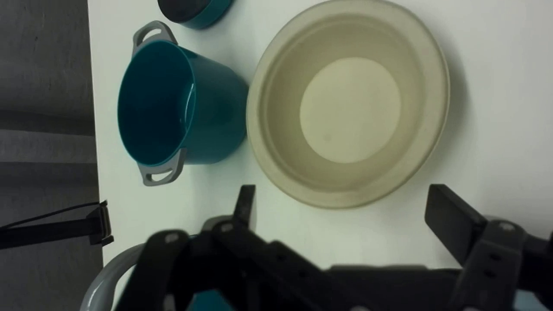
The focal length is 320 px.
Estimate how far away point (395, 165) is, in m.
0.207
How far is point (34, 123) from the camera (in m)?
0.634
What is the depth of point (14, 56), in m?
0.620
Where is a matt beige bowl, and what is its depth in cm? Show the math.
Location: (350, 109)
Edge pixels: (247, 104), (448, 104)
Apparent size = 448 − 247 = 201 px
Physical size ≈ 15.6 cm
Distance from the camera = focal length × physical size / apparent size = 320 × 15.6 / 201 = 24.8 cm
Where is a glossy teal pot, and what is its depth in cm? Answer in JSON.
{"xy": [213, 109], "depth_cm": 27.7}
